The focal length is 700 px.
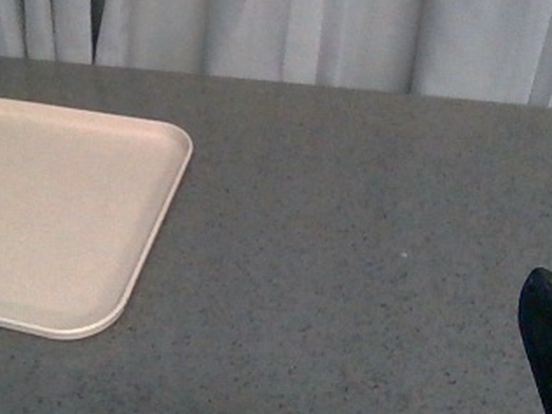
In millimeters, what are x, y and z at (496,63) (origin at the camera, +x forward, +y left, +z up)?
(606, -184, 122)

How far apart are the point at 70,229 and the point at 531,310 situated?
40.3 cm

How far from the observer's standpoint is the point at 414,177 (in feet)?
1.803

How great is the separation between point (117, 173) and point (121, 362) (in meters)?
0.180

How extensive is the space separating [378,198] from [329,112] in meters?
0.127

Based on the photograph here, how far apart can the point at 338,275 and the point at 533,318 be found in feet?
1.162

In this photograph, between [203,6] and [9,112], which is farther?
[203,6]

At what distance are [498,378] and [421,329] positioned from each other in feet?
0.154

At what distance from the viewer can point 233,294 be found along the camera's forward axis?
43.5 centimetres

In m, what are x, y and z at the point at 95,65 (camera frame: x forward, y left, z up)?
(0.666, 0.179, 0.140)

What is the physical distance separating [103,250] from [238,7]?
0.260 m

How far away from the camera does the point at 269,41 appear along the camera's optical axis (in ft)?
2.039

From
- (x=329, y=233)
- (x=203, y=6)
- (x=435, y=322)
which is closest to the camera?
(x=435, y=322)

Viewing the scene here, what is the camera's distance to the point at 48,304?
1.357 feet

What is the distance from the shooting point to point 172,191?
1.657ft

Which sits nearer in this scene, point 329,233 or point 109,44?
point 329,233

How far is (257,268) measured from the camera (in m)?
0.455

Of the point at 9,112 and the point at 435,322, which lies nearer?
the point at 435,322

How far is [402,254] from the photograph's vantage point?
18.83 inches

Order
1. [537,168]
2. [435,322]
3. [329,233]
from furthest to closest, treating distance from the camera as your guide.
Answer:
[537,168]
[329,233]
[435,322]

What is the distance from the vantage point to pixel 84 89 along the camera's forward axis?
0.627 m

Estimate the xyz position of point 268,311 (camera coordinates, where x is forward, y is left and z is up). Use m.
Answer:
(0.428, 0.006, -0.062)

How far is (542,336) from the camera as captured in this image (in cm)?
10.3
